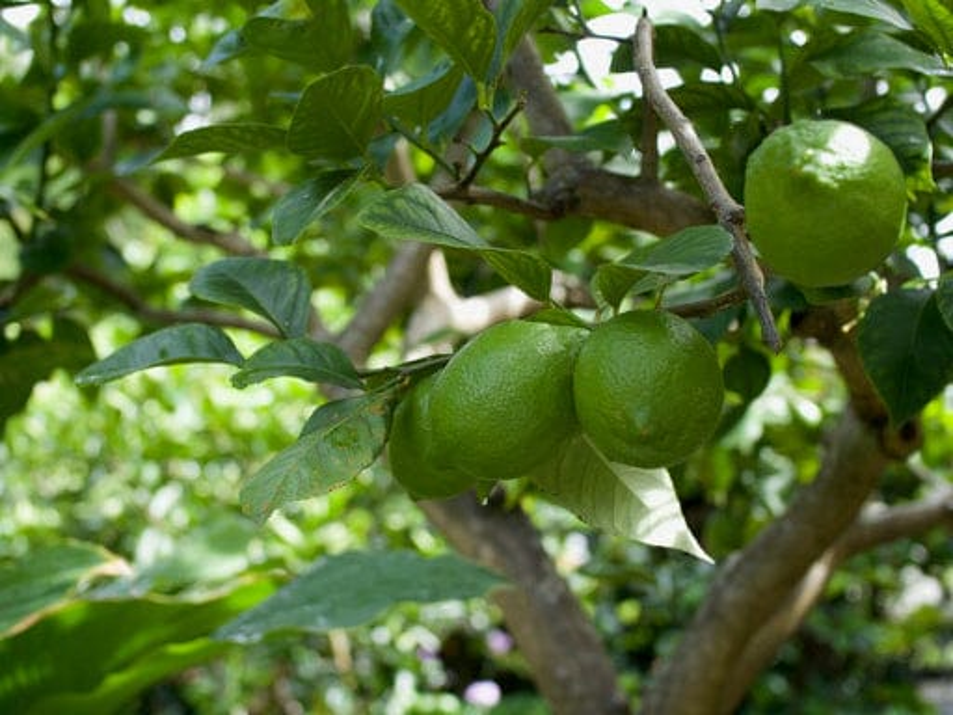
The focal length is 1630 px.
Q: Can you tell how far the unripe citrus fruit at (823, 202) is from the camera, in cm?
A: 62.1 centimeters.
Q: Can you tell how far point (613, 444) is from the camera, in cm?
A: 64.1 centimeters.
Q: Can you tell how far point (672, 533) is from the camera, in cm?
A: 71.8 centimeters.
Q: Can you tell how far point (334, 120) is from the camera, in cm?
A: 77.8 centimeters.
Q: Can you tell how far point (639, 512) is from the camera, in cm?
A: 73.0 centimeters.
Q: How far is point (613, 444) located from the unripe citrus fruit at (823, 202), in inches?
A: 4.9 inches.
